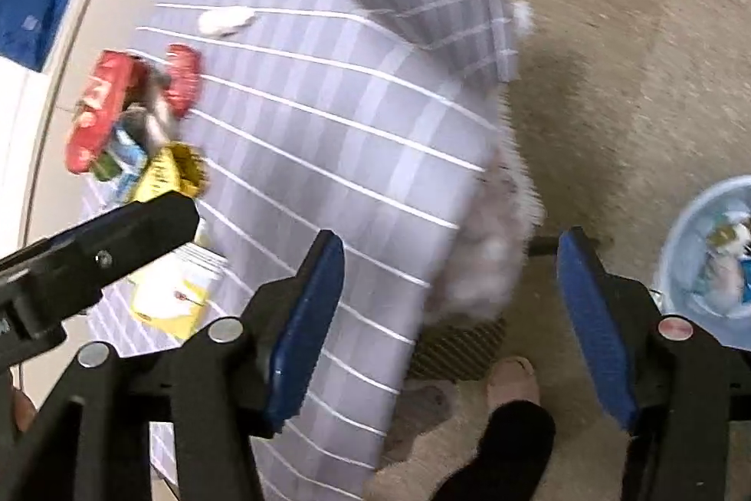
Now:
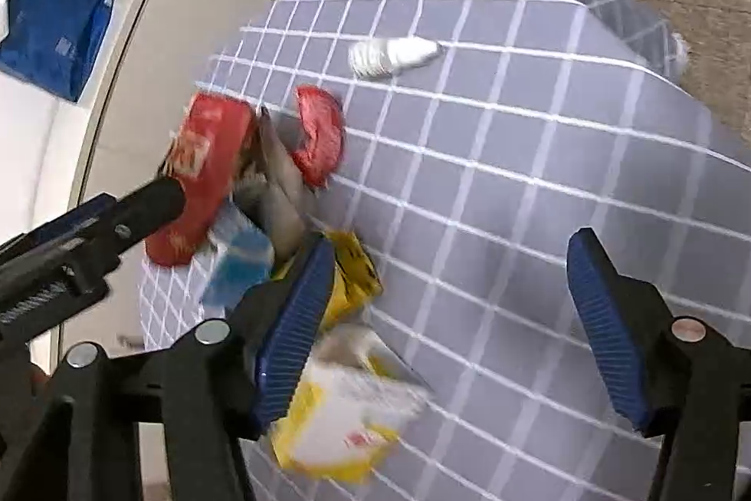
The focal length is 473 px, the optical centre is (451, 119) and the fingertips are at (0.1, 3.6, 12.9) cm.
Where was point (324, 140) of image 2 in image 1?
[184, 82]
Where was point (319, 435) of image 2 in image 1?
[155, 290]
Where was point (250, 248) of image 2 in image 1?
[129, 157]
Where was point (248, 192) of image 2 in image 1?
[134, 119]
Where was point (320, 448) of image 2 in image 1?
[159, 305]
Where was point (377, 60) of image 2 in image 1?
[220, 23]
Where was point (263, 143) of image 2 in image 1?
[146, 85]
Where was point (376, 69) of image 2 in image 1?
[219, 30]
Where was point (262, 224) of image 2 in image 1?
[141, 142]
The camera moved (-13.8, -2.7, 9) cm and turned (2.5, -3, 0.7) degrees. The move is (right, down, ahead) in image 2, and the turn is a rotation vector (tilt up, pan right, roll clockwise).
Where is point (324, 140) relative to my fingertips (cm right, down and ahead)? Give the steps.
In image 1: (184, 82)
Lens distortion: too large to triangulate
Depth by eye ≈ 30.3 cm
Right of the camera ≈ -8.4 cm
Down from the camera ≈ 1.4 cm
Offset = (right, down, depth) - fingertips = (-8.4, 1.4, 30.3) - (0.1, 3.6, 12.9) = (-8.5, -2.2, 17.4) cm
Would the fingertips close on that exact spot? no
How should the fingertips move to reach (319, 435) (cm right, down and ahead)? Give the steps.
In image 1: (155, 290)
Lens distortion: too large to triangulate
Depth by eye ≈ 21.3 cm
Right of the camera ≈ -7.4 cm
Down from the camera ≈ 17.6 cm
Offset = (right, down, depth) - fingertips = (-7.4, 17.6, 21.3) - (0.1, 3.6, 12.9) = (-7.5, 14.0, 8.4) cm
Would the fingertips close on that exact spot? no
